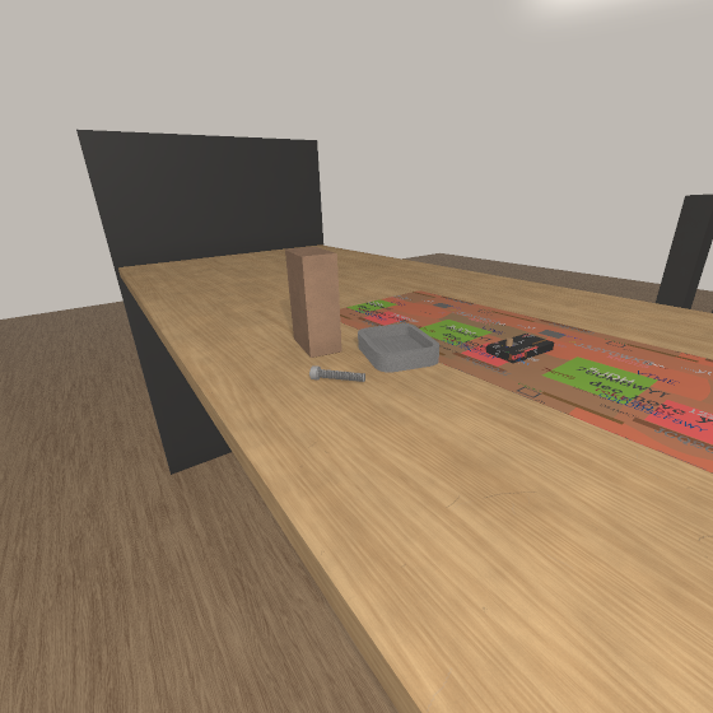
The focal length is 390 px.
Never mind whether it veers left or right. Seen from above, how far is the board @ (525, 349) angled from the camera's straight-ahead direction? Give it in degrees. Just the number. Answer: 60
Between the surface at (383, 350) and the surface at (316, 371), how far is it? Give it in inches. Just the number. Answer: 4.1
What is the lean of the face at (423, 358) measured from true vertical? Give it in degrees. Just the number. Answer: 1
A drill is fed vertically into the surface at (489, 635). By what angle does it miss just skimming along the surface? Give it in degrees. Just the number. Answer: 90
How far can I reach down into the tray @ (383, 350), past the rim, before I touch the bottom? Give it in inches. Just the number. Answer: 0.6
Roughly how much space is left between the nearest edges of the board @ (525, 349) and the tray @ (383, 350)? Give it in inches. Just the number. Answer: 2.6
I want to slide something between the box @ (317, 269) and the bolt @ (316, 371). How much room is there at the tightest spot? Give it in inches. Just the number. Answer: 2.1
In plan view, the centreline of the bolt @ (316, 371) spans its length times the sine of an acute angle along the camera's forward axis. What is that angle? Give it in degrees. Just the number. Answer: 16
